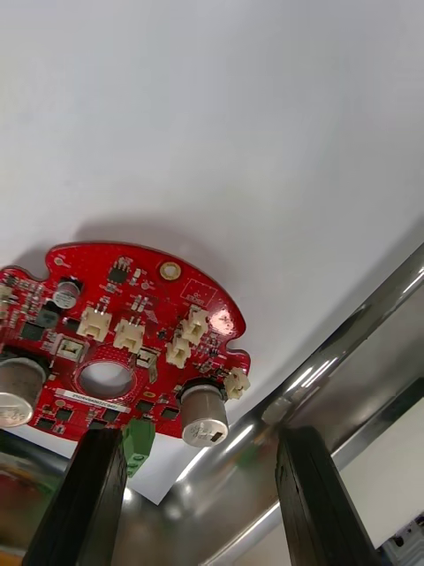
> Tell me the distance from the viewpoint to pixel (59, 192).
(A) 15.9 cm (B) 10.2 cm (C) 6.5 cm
B
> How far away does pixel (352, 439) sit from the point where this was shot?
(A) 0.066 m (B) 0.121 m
B
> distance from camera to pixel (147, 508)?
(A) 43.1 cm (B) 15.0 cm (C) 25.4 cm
B
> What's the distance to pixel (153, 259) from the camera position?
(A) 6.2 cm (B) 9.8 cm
B
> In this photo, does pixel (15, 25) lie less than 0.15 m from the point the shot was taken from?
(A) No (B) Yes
B
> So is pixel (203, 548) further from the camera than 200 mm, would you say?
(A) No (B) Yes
A
